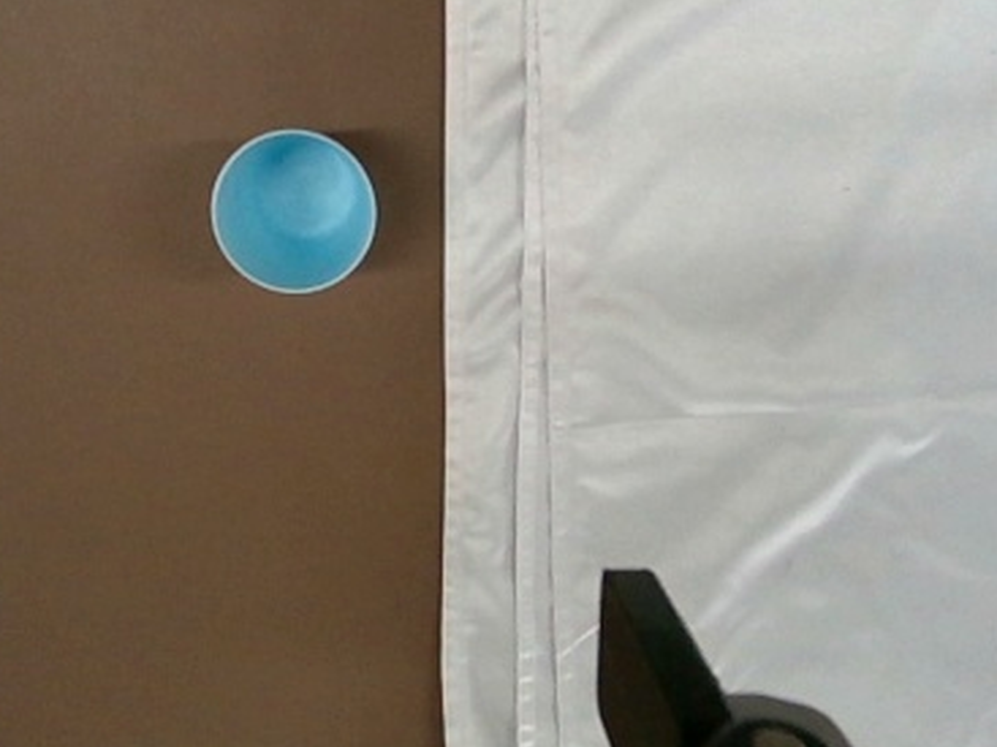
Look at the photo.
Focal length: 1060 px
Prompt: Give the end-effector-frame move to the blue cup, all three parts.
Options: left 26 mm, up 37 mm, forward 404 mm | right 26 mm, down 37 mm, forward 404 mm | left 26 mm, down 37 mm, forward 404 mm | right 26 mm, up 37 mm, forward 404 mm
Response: left 26 mm, up 37 mm, forward 404 mm

